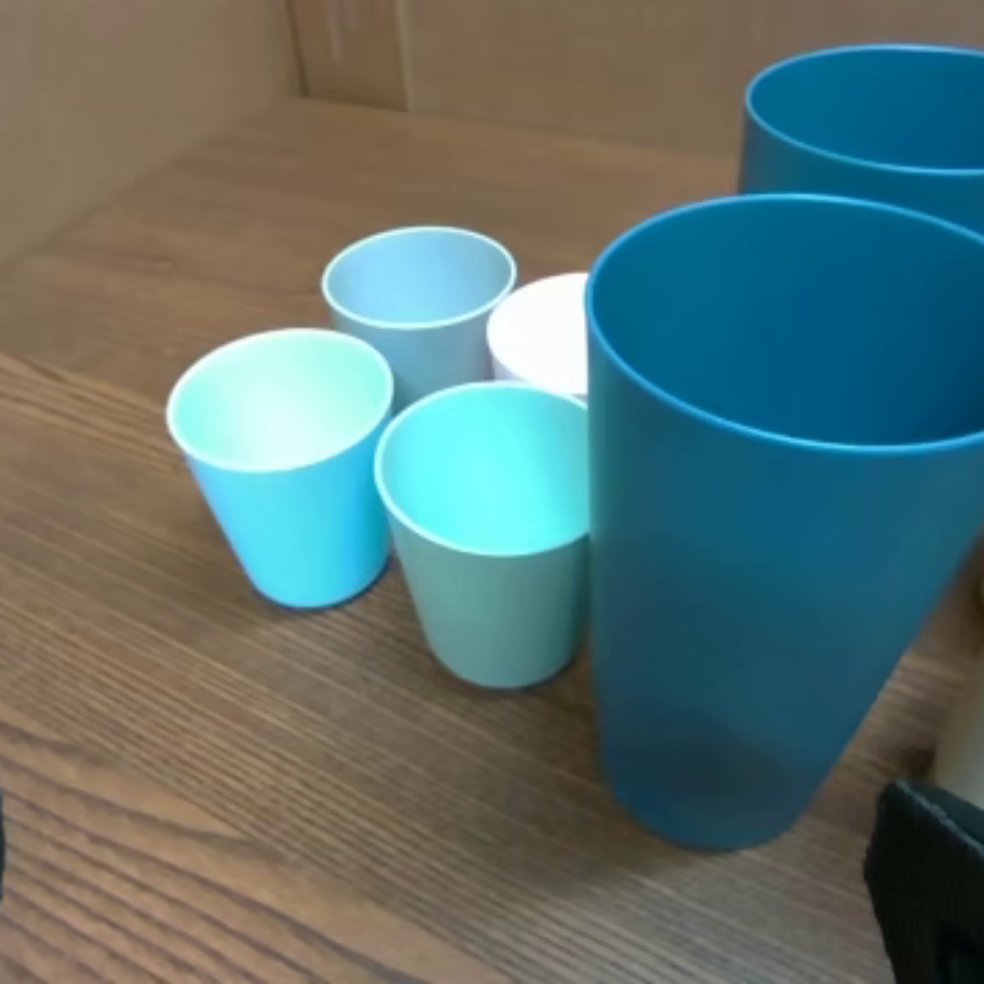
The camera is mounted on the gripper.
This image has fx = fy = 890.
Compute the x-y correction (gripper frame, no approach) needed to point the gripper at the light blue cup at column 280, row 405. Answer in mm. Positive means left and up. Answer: (62, -46)
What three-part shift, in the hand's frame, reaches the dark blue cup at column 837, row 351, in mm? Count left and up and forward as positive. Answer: (-97, 8, 141)
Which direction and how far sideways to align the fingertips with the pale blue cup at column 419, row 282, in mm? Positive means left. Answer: 11
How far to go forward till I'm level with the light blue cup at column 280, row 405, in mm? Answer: 247
